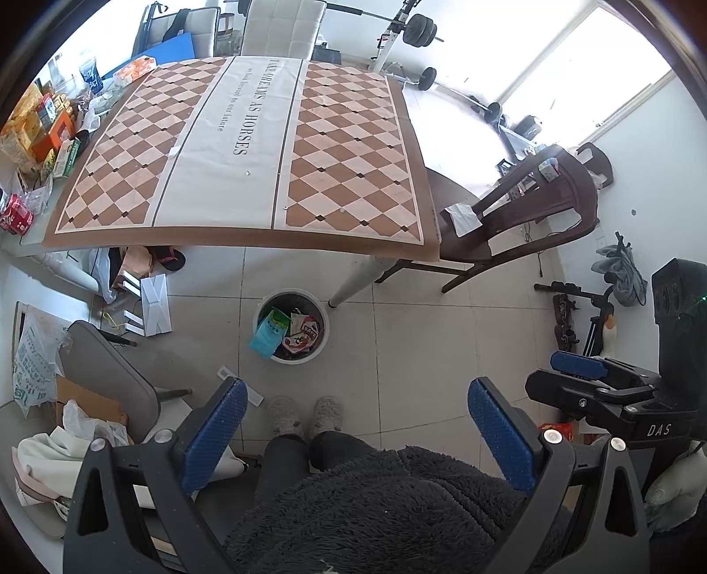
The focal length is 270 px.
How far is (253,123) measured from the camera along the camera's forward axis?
1.561ft

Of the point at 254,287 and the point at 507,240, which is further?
the point at 507,240

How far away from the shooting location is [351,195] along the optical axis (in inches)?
19.48

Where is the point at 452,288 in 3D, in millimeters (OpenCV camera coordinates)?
(528, -52, 1435)

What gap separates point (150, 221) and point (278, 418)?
2.743 ft

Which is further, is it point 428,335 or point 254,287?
point 428,335

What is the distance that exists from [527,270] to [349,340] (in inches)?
57.95

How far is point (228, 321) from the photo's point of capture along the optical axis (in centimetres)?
104.4

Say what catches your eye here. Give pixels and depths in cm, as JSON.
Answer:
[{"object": "teal packet", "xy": [268, 332], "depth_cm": 84.2}, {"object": "checkered cloth", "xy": [345, 150], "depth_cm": 52.7}, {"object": "white trash bin", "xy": [326, 329], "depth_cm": 89.8}]

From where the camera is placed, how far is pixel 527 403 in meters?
1.419

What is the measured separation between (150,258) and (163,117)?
2.531 ft

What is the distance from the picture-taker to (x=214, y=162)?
1.390 ft

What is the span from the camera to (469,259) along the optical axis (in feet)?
3.274

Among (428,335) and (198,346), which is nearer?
(198,346)

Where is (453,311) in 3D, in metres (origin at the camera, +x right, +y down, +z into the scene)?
(0.523, 0.073, 1.400)

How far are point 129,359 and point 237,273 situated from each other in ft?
2.122

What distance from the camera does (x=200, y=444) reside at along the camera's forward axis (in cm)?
7.1

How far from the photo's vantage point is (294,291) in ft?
2.919
